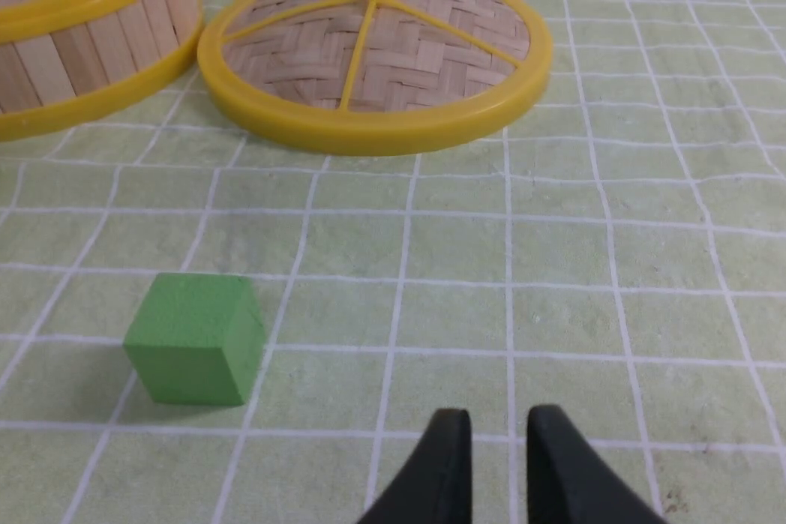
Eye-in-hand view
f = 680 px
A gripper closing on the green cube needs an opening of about 5.2 centimeters.
